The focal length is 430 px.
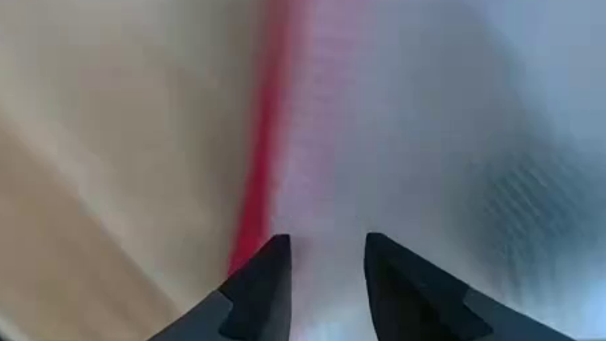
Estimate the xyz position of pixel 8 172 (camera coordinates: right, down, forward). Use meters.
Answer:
(-0.084, 0.001, 0.119)

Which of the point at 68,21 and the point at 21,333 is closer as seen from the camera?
the point at 68,21

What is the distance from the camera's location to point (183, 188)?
124 mm

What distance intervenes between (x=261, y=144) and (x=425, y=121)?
45 millimetres

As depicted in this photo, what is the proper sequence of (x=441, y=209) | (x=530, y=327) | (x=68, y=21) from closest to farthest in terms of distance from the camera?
(x=530, y=327)
(x=68, y=21)
(x=441, y=209)

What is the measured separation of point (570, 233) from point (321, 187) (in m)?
0.080

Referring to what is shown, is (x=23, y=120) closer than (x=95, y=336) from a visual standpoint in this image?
Yes

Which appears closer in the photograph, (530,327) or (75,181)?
(530,327)

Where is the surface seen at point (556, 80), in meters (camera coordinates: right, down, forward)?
(0.067, -0.024, 0.115)

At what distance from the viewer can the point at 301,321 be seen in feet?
0.469

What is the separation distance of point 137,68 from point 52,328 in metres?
0.094

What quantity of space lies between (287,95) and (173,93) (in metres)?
0.029

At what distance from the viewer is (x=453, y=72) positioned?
0.370ft

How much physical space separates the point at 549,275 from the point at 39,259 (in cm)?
16.2

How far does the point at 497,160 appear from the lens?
0.405ft

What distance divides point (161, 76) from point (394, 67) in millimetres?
60

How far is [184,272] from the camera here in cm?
13.5

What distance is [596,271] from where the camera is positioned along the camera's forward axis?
14.1 centimetres

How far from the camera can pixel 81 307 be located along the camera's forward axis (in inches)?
5.42

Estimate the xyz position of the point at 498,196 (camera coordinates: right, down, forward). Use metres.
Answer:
(0.058, 0.008, 0.128)

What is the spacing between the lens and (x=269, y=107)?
11.4 centimetres

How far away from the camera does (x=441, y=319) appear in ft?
0.213

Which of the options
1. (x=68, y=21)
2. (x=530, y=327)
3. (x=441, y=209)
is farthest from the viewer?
(x=441, y=209)
